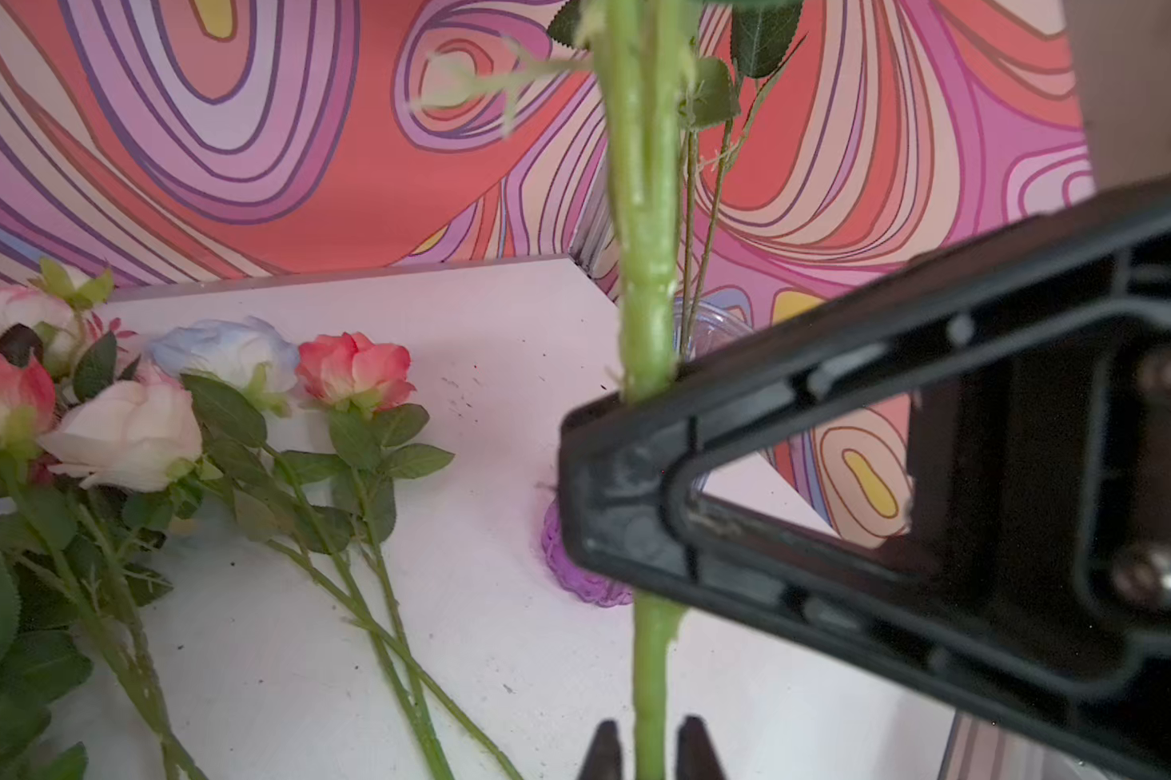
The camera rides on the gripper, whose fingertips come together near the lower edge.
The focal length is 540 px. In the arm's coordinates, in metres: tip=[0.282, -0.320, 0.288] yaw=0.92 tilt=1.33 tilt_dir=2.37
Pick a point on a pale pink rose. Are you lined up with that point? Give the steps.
Pale pink rose: pixel (129, 439)
Where the gripper would land if lowered vertically: (639, 759)
Gap right in the image: about -0.201 m
Gap up in the image: about 0.176 m
Image right, in the arm's axes = (cos(yaw), sin(yaw)) = (cos(0.92), sin(0.92)) = (0.606, 0.796)
Image up, in the arm's axes = (-sin(yaw), cos(yaw)) = (-0.796, 0.606)
Move = gap right * image right + gap up * image up = -0.201 * (0.606, 0.796) + 0.176 * (-0.796, 0.606) = (-0.262, -0.053) m
Target = tip + move = (0.282, -0.320) + (-0.262, -0.053) = (0.020, -0.373) m
Length of the move = sqrt((-0.262)^2 + (-0.053)^2) = 0.267 m
Lined up (within 0.02 m)? 0.267 >= 0.02, so no
